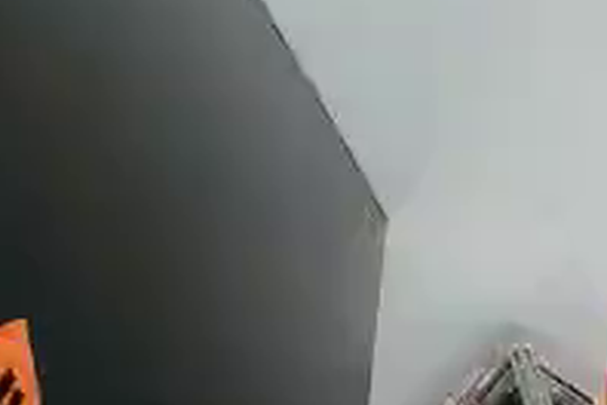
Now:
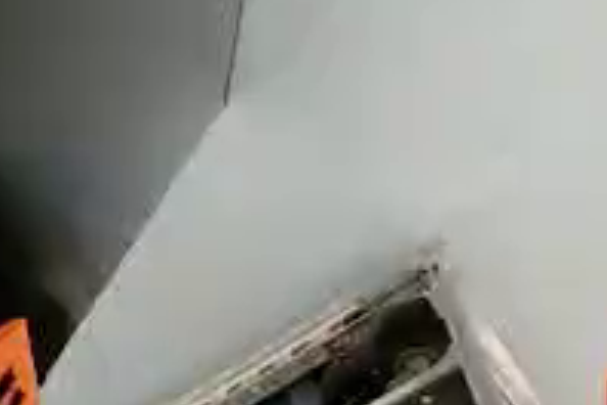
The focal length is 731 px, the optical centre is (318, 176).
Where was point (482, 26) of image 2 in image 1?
[481, 107]
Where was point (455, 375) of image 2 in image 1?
out of view
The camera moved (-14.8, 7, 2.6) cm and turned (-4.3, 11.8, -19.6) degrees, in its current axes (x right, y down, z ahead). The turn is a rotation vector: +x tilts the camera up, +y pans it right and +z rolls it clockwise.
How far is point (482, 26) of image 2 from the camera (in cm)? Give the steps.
Same point in image 1: (481, 107)
Lens distortion: small
Without the rotation = (481, 107) rotated by (4.3, -11.8, 19.6) degrees = (354, 87)
Disparity in x = 354 - 482 = -128 px
Pixels from centre = 354 - 318 = 36 px
Depth = (focal length * move right - pixels from centre * move ahead) / disparity = (731 * (-14.8) - 36 * 2.6) / (-128) = (-10818.8 - 93.6) / (-128) = -10912.4 / (-128) = 85.3 cm
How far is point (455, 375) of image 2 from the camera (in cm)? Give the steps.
Same point in image 1: out of view, so can't triangulate
Depth ~ 62.9 cm
